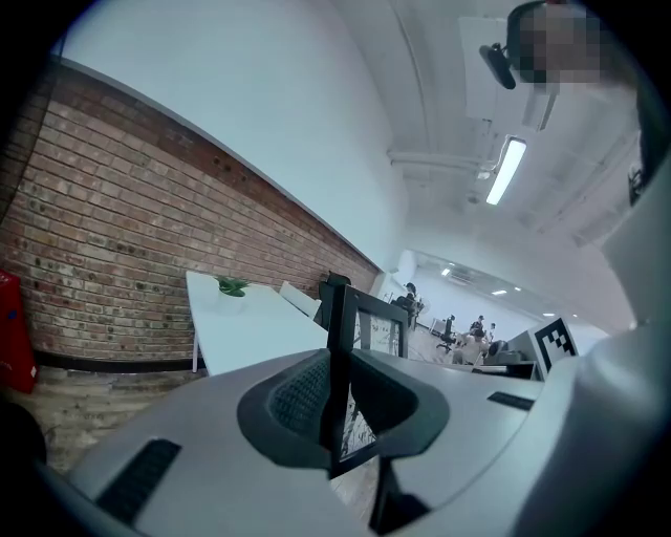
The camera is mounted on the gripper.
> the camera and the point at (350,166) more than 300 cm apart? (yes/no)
No
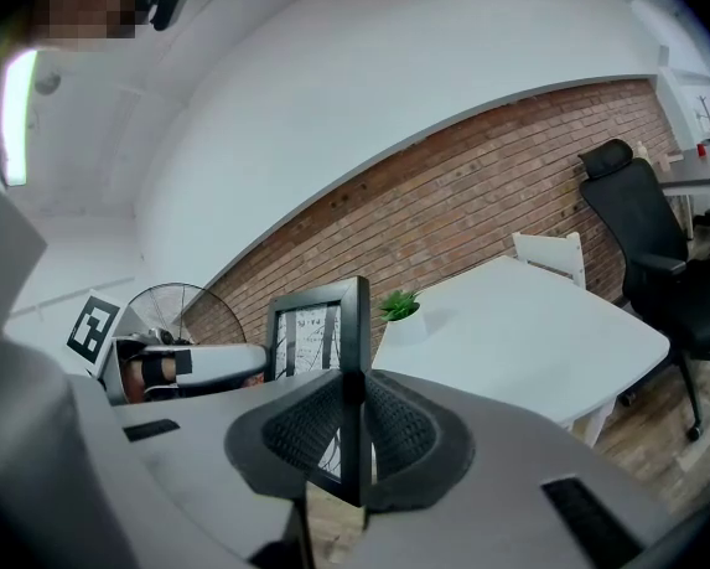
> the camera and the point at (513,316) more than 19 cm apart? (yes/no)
Yes
